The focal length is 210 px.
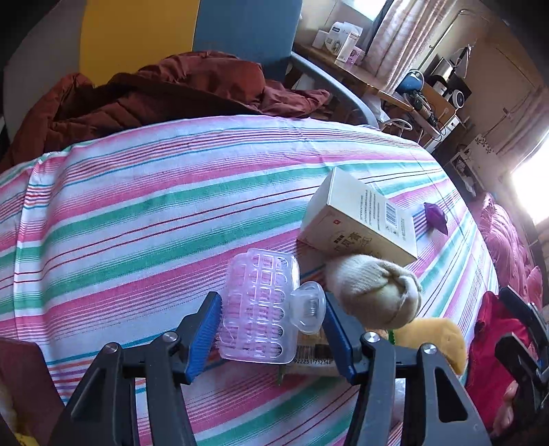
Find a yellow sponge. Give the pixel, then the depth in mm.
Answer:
(436, 339), 109 mm

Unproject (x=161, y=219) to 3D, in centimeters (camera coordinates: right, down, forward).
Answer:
(-8.4, -1.6, 14.7)

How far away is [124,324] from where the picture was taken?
10.6cm

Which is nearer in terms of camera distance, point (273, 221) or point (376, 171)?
point (273, 221)

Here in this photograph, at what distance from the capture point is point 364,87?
1.921ft

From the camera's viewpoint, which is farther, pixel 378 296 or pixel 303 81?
pixel 303 81

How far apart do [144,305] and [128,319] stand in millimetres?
16

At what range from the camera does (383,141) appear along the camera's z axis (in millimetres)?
355

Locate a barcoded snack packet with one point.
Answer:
[312, 357]

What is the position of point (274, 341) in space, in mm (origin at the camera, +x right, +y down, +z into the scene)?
(2, 55, 105)

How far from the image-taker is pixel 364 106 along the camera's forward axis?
47.9 centimetres

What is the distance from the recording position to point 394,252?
5.88 inches

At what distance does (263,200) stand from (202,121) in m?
0.13

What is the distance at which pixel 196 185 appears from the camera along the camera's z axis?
171mm

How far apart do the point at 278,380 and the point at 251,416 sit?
0.03 metres

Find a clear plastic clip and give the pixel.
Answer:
(260,308)

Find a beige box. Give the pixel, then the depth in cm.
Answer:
(360, 219), 14.2 cm

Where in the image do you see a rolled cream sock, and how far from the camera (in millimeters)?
(373, 292), 105 millimeters

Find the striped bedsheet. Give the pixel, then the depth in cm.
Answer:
(137, 205), 14.5 cm

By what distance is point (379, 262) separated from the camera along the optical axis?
11.3cm

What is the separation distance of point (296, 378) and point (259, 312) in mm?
64

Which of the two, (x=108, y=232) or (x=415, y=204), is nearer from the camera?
(x=108, y=232)

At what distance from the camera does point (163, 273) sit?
131 mm
